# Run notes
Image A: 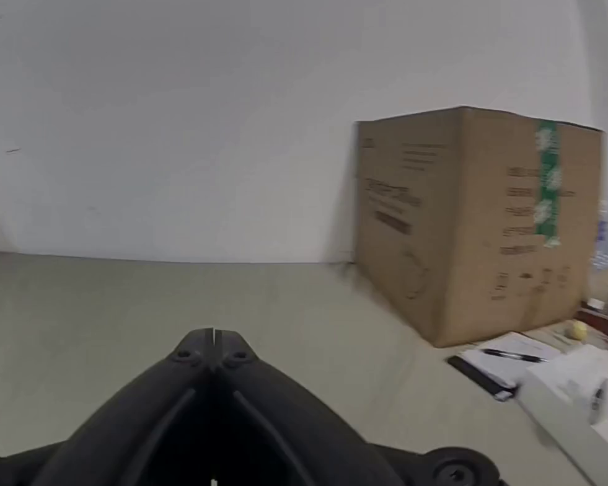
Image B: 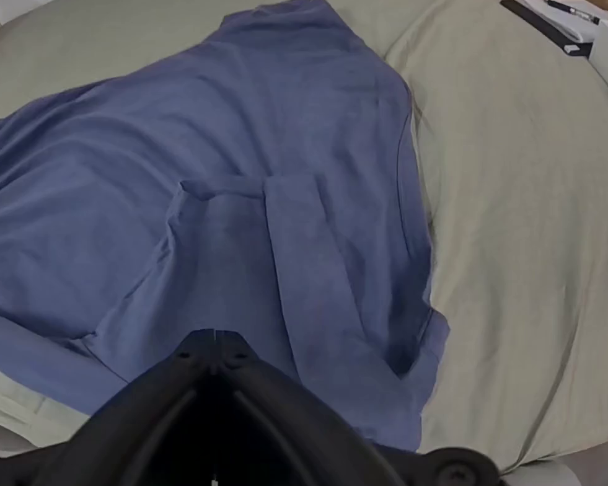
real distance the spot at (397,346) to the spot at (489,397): 7.1 cm
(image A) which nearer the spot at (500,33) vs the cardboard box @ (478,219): the cardboard box @ (478,219)
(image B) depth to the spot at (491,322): 21.4 cm
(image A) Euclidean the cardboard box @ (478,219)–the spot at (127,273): 95.0 cm
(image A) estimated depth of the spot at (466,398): 56.7 cm
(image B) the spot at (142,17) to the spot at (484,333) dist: 68.6 cm
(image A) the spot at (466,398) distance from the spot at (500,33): 141.1 cm
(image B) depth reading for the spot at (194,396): 8.0 cm
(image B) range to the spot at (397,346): 20.5 cm
